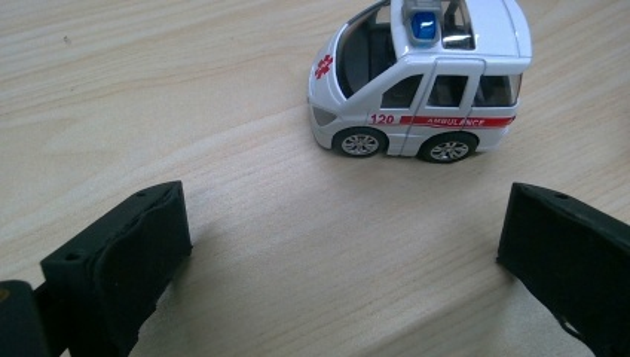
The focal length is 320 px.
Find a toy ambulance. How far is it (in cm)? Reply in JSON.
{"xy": [421, 79], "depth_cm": 8.2}
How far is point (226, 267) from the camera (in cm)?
9.5
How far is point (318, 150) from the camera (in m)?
0.112
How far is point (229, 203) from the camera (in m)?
0.104
